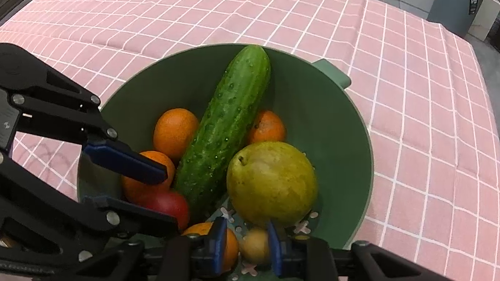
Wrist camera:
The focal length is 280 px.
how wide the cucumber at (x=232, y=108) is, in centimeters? 3.5 centimeters
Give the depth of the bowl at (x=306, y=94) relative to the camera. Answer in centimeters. 22.0 centimeters
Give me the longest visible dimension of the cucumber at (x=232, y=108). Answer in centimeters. 13.7 centimeters
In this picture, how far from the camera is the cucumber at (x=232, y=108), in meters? 0.199 meters
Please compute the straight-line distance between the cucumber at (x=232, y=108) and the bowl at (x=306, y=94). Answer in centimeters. 6.4 centimeters
